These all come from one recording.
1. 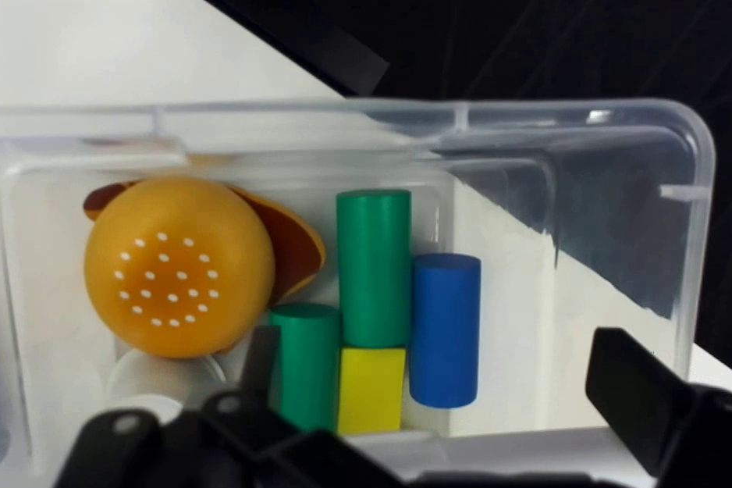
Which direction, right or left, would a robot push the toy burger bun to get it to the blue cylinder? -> right
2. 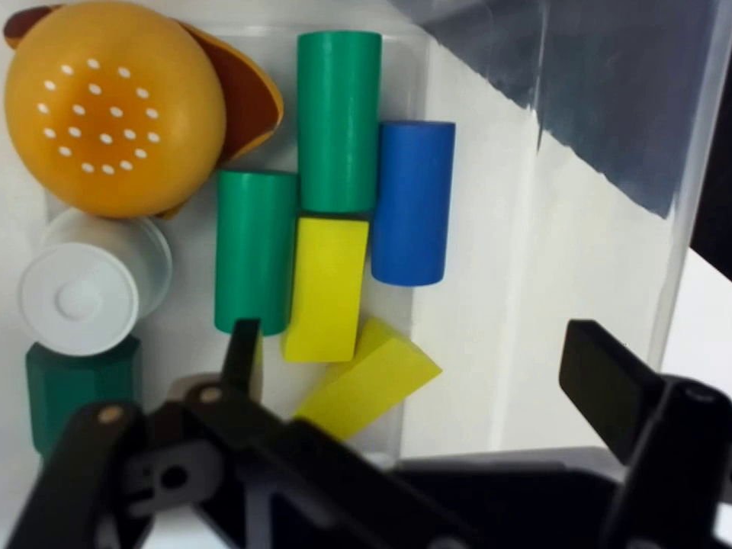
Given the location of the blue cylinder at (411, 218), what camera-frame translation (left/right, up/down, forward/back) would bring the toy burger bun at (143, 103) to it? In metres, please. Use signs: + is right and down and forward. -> [0.088, 0.031, 0.035]
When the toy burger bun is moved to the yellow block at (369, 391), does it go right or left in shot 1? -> right
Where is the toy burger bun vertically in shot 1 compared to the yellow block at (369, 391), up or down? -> up
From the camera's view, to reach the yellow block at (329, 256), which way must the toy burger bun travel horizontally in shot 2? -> right
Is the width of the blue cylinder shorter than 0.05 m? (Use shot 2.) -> Yes
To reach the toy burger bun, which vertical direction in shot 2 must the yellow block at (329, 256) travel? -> up
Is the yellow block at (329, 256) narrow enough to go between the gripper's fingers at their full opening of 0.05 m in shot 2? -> Yes
